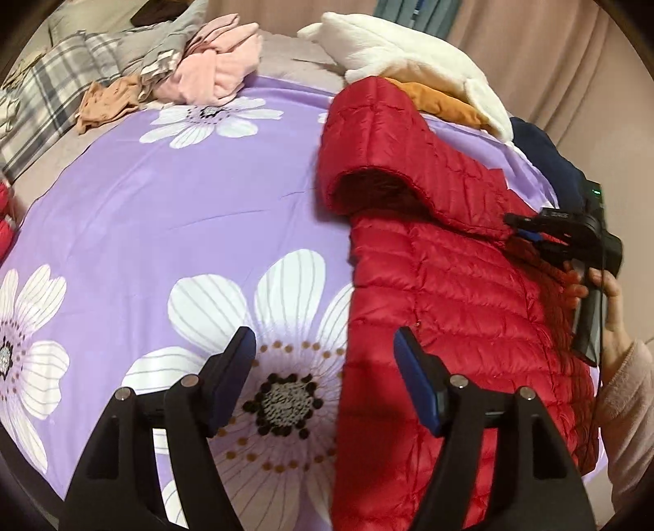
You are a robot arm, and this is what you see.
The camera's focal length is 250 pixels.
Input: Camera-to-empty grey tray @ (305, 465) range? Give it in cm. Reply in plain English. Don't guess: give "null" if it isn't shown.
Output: null
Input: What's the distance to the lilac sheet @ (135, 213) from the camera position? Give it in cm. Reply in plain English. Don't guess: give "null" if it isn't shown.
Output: Its depth is about 20.6 centimeters.
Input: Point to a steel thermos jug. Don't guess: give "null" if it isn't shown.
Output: null
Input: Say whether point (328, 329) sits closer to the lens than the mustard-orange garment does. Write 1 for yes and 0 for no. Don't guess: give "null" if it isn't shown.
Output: 1
